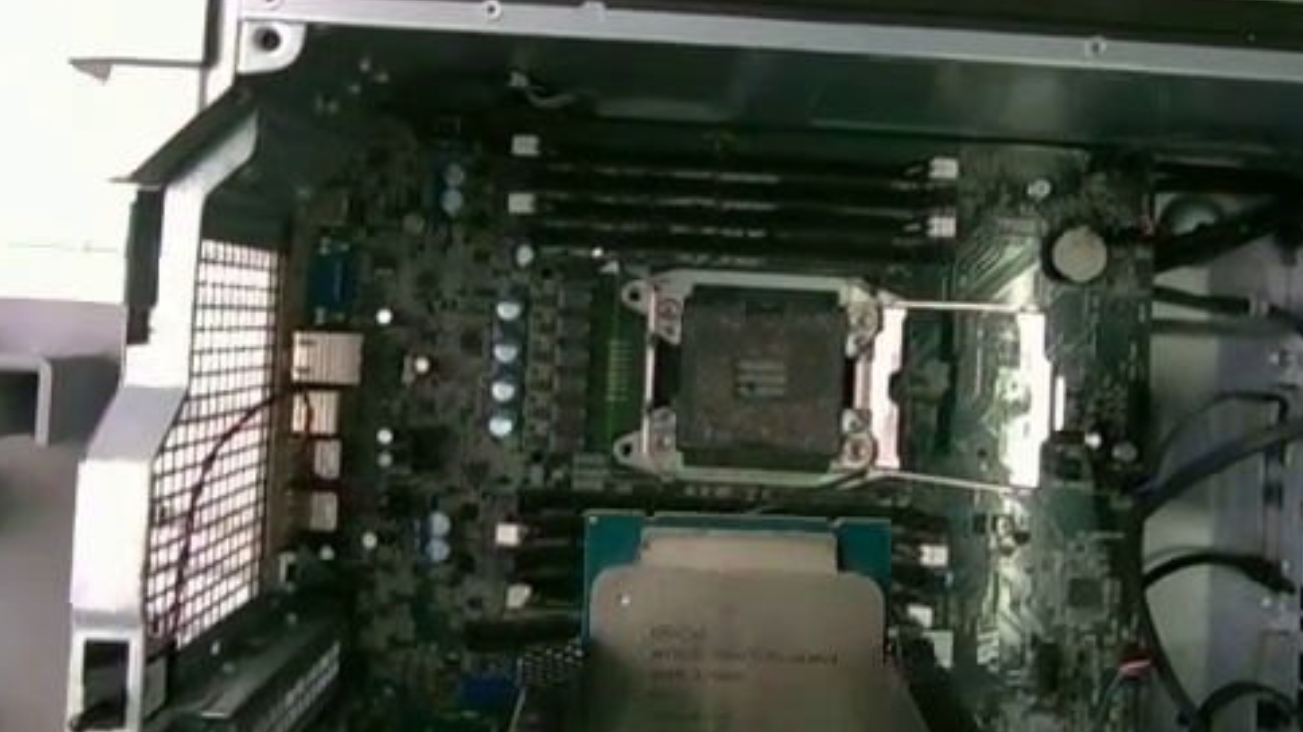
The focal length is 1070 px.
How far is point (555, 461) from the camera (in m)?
0.384
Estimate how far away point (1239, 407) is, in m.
0.403
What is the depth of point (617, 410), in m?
0.385
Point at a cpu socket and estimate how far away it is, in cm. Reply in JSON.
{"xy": [768, 367], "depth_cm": 38.6}
